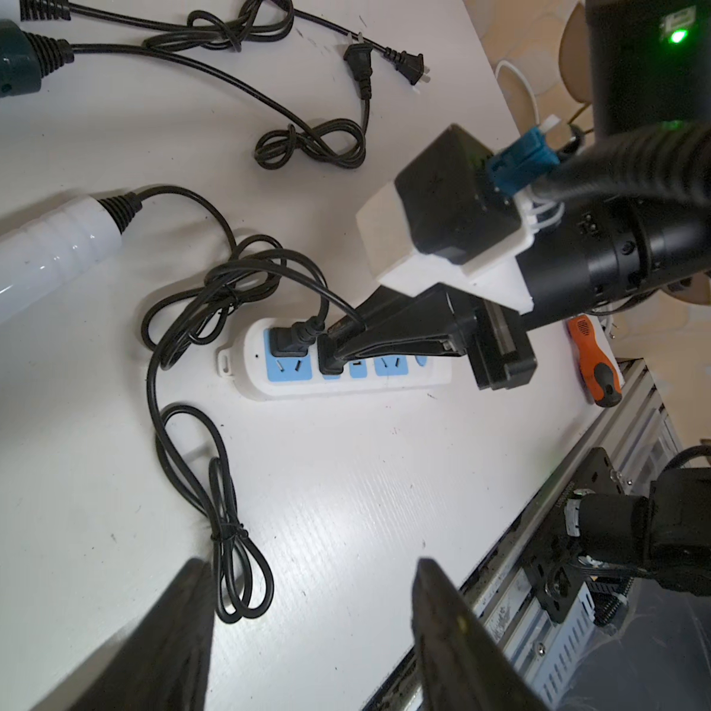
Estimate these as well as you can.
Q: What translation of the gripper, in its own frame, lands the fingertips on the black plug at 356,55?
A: right 4.3 cm, then up 15.7 cm, then forward 40.8 cm
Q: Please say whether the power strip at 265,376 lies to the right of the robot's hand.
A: no
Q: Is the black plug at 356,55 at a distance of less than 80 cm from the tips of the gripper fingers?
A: yes
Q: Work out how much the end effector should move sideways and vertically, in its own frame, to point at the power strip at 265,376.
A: left 3.1 cm, then down 4.3 cm
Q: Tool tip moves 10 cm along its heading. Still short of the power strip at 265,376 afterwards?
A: yes
